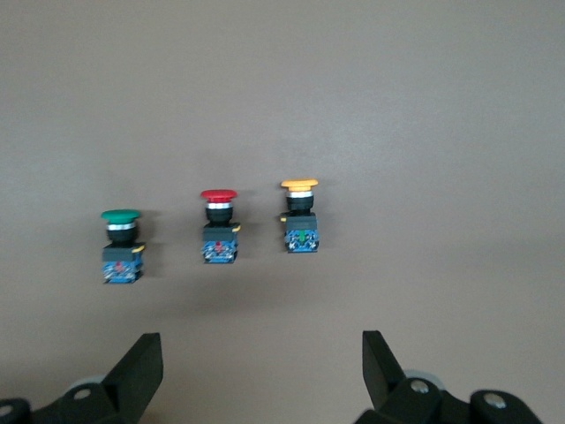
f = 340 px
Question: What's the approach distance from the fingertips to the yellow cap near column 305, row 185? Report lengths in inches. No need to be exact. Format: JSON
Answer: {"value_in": 8}

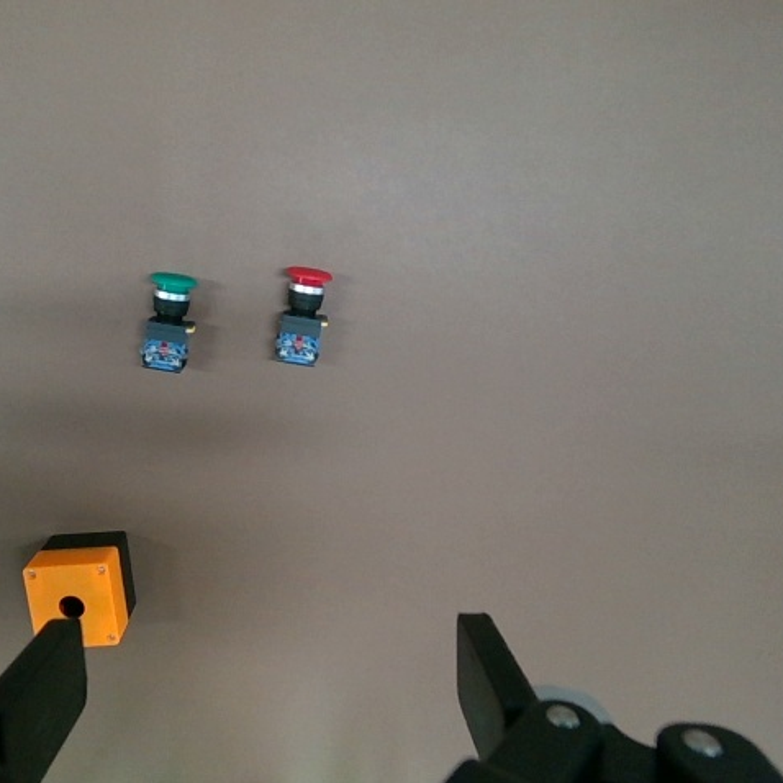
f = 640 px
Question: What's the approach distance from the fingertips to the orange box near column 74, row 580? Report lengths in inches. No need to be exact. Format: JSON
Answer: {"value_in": 14}

